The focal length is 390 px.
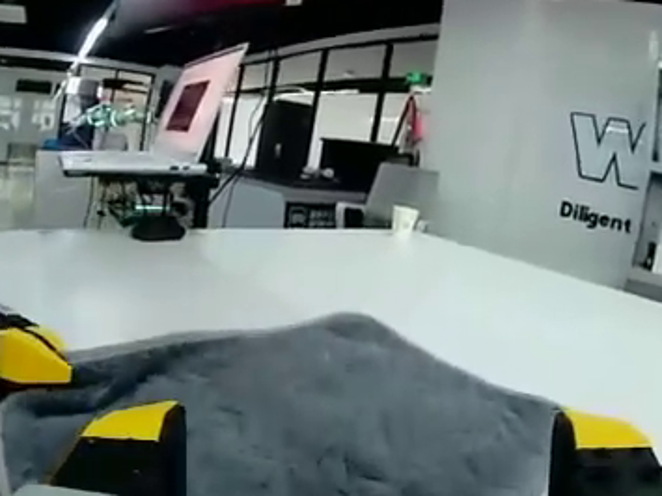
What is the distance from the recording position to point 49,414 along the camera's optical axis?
17.2 centimetres

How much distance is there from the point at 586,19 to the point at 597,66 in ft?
1.473

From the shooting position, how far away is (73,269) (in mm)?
427

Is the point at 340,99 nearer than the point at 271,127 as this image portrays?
No

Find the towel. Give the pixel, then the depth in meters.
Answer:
(336, 459), 0.201 meters

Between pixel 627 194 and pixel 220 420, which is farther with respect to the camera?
pixel 627 194

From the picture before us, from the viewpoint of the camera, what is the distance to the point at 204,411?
22.6 cm

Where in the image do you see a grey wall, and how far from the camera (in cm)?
[560,179], 267.6 cm

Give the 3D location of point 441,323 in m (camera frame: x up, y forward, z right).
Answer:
(-0.095, 0.471, 0.136)

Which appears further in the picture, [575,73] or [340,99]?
[340,99]

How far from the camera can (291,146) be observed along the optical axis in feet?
10.058

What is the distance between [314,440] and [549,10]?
3680 millimetres

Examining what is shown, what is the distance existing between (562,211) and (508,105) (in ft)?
3.157

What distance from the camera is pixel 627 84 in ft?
7.280

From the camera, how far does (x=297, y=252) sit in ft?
2.416

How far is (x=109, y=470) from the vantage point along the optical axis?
0.230ft

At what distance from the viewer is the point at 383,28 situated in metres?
4.218

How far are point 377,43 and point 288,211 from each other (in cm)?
304.3

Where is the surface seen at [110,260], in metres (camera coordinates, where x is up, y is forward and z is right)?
(-0.020, 0.499, -0.315)
